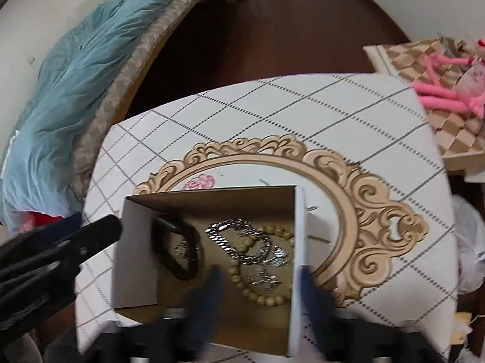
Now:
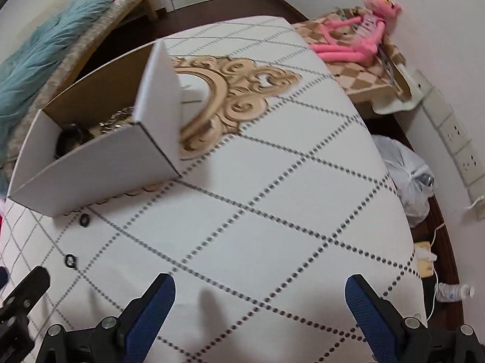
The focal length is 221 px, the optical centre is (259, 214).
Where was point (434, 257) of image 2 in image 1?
[469, 330]
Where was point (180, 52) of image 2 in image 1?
[298, 129]
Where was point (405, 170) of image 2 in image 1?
[474, 252]
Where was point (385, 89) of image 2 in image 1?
[480, 157]
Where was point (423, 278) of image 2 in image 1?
[453, 345]
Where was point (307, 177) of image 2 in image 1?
hidden
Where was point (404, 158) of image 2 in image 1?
[477, 236]
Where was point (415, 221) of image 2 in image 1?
[466, 291]
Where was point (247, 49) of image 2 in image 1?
[380, 155]
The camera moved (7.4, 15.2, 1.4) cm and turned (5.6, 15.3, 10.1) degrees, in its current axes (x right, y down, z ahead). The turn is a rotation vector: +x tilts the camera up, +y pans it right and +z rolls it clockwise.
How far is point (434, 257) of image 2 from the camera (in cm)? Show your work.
In image 1: (469, 330)
Lens distortion: too large to triangulate
Estimated depth ≈ 44.0 cm
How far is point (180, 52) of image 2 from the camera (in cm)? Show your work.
In image 1: (298, 129)
Lens distortion: too large to triangulate
Estimated depth ≈ 23.5 cm
